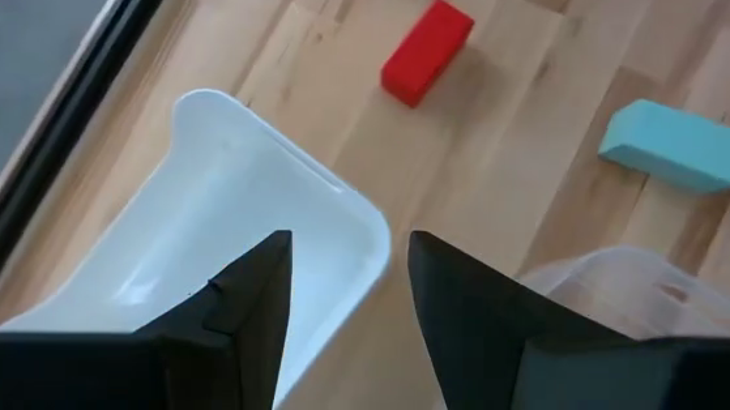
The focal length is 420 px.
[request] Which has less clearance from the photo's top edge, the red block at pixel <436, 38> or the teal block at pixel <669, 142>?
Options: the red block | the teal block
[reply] the red block
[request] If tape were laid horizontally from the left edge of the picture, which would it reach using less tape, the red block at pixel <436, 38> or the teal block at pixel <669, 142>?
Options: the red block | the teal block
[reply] the red block
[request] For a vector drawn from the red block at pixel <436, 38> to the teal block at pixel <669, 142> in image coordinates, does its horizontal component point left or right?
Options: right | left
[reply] right
